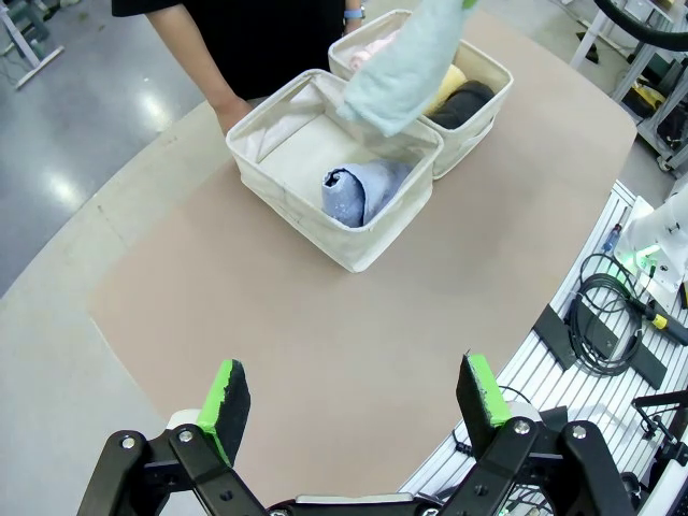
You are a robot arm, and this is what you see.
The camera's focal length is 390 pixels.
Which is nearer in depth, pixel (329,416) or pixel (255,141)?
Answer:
Pixel (329,416)
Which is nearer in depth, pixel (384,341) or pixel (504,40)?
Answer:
Pixel (384,341)
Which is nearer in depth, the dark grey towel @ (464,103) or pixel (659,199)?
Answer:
The dark grey towel @ (464,103)
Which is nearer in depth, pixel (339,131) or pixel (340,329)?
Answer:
Pixel (340,329)
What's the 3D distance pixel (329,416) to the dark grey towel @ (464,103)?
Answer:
565 mm
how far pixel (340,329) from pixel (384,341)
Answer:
69 mm
